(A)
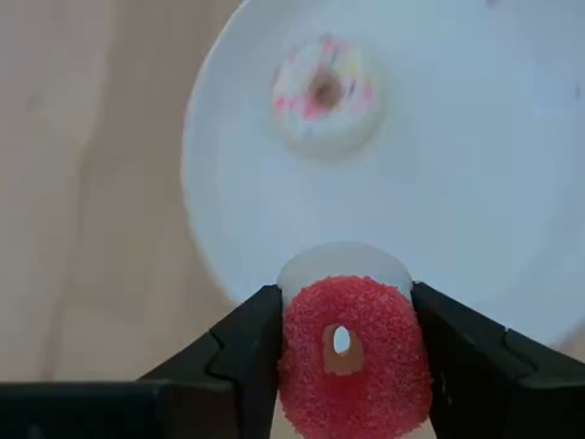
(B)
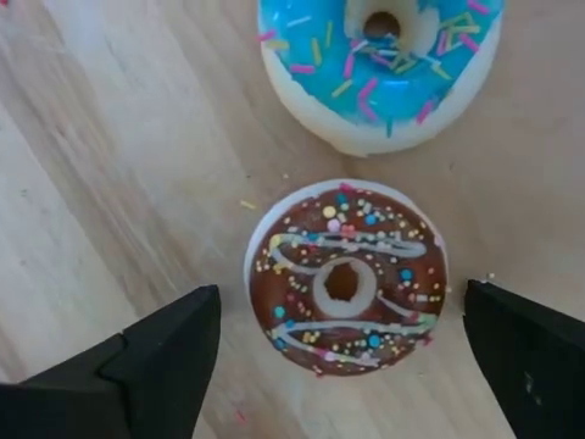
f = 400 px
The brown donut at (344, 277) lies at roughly 9.4 centimeters from the camera.
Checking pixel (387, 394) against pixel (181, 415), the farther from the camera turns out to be pixel (387, 394).
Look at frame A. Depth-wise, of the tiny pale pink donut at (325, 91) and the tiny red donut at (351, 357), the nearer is the tiny red donut.
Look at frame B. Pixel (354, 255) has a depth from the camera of 8.9 centimeters.
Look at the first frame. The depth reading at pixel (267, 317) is 8.2 centimeters.
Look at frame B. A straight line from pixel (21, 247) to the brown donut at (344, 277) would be 8.9 centimeters long.
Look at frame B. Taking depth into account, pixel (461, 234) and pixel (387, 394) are 5.3 centimeters apart.
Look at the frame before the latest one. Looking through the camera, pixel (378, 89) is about 17.3 centimeters away.
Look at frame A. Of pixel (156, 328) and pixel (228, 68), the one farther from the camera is pixel (156, 328).
